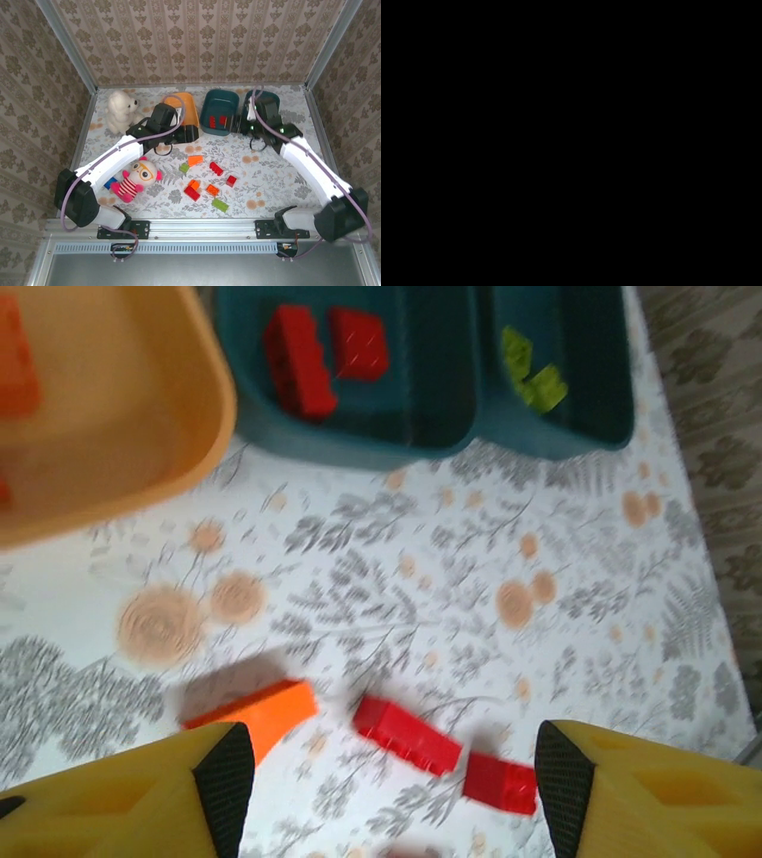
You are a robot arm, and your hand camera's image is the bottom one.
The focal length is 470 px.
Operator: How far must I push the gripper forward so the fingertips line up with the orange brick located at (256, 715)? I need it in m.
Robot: The orange brick located at (256, 715) lies ahead of the gripper tips, along the gripper axis, by 0.106m.
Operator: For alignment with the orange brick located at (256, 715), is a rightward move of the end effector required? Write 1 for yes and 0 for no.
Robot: 0
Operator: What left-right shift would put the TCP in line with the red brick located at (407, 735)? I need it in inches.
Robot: The off-center distance of the red brick located at (407, 735) from the gripper centerline is 0.4in to the right.
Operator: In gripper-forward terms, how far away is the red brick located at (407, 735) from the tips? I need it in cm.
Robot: To be level with the red brick located at (407, 735), the gripper must still advance 13.4cm.
